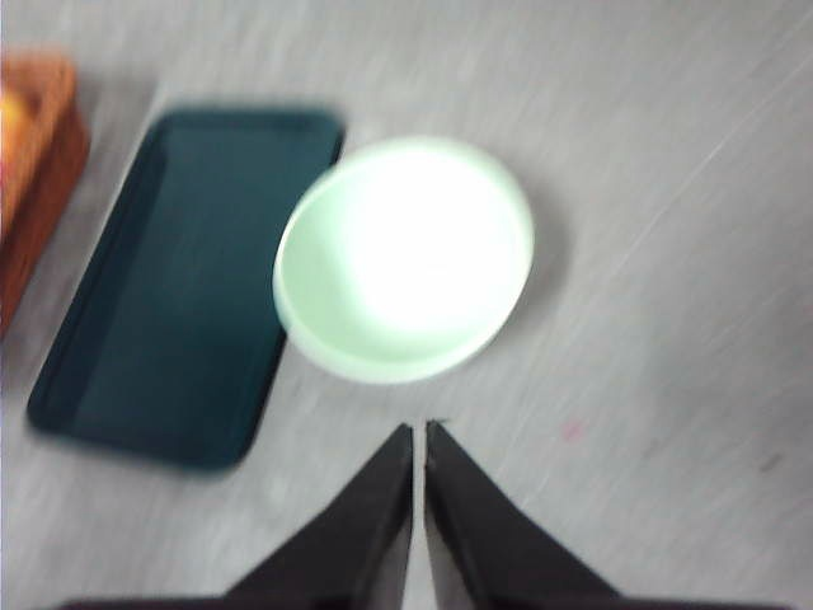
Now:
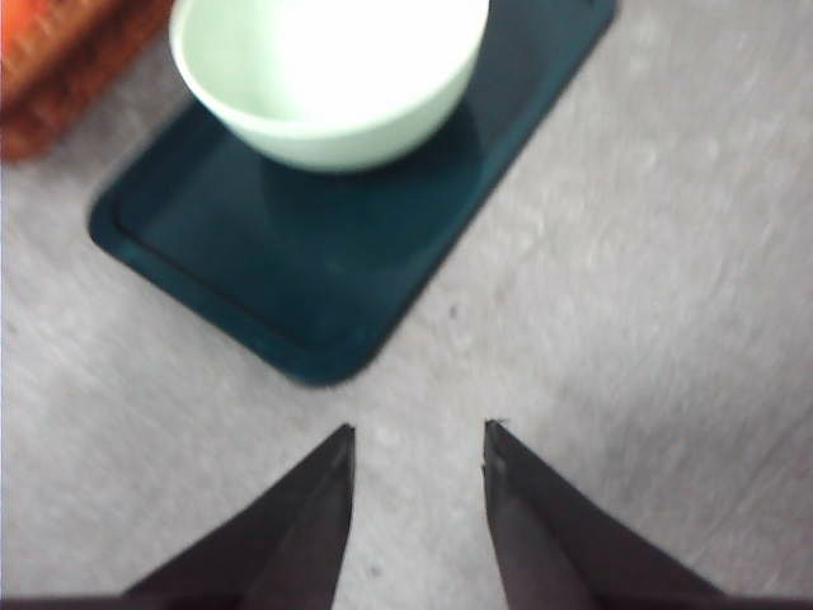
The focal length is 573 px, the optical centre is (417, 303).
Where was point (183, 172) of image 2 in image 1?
[82, 361]
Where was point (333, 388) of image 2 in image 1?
[229, 476]
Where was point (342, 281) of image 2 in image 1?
[215, 395]
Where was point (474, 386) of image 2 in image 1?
[325, 432]
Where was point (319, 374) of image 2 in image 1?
[217, 469]
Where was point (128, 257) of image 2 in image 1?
[63, 439]
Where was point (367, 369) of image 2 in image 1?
[250, 450]
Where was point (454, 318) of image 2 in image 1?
[299, 390]
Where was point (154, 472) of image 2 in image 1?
[130, 583]
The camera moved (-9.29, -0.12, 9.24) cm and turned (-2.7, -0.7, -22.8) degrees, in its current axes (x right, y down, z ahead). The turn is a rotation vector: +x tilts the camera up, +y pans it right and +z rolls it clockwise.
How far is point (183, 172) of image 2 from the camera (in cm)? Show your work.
In image 1: (82, 361)
Lens distortion: small
With the camera's turn undone = (82, 361) rotated by (2.7, 0.7, 22.8) degrees = (100, 202)
Shift in x = 100 − 183 = -83 px
Pixels from centre = 100 − 417 = -317 px
Depth = (focal length × move right − pixels from centre × move ahead) ÷ shift = (573 × (-9.29) − (-317) × 9.24) ÷ (-83) = (-5323.17 − (-2929.08)) ÷ (-83) = -2394.09 ÷ (-83) = 28.8 cm
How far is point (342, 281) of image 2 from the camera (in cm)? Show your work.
In image 1: (215, 395)
Lens distortion: small
With the camera's turn undone = (215, 395) rotated by (2.7, 0.7, 22.8) degrees = (209, 285)
Shift in x = 209 − 342 = -133 px
Pixels from centre = 209 − 417 = -208 px
Depth = (focal length × move right − pixels from centre × move ahead) ÷ shift = (573 × (-9.29) − (-208) × 9.24) ÷ (-133) = (-5323.17 − (-1921.92)) ÷ (-133) = -3401.25 ÷ (-133) = 25.6 cm
